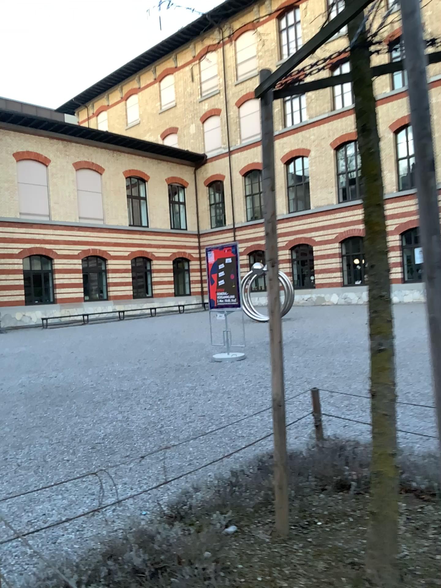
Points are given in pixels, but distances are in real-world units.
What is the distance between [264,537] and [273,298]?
4.22 ft

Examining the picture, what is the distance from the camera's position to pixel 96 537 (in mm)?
2816

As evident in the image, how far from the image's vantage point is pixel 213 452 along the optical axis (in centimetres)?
445

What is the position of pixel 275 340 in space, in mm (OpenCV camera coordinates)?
(304, 284, 2646)

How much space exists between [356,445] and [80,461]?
8.07ft

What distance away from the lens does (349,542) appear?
2.60 m

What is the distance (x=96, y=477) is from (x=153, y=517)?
4.57 feet

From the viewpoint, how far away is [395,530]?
7.44 feet

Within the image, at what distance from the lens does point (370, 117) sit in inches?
84.3

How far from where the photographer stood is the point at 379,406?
2.20 m

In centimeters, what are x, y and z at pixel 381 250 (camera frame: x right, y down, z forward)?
(70, -16, 210)

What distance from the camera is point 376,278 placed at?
6.84 feet

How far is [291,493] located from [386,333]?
1595 mm

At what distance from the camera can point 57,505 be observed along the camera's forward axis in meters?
3.51

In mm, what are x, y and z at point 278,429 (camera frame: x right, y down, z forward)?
(328, 796, 2738)

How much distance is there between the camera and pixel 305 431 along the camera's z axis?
13.6 feet
